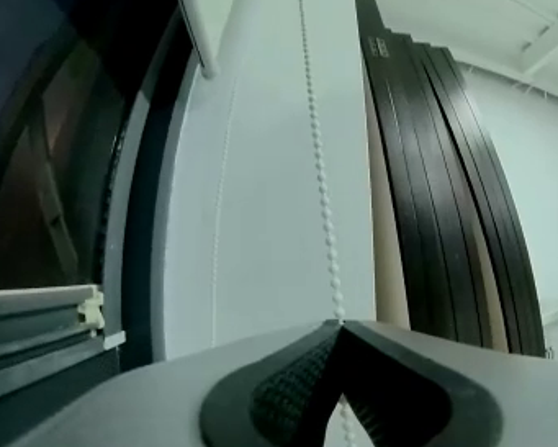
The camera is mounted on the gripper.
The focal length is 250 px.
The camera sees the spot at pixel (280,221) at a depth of 11.3 inches.
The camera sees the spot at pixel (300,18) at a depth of 13.2 inches.
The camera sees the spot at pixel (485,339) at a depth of 15.0 inches.
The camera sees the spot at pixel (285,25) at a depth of 13.2 inches.
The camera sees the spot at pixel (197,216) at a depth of 11.5 inches.
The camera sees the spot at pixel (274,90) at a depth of 12.4 inches.
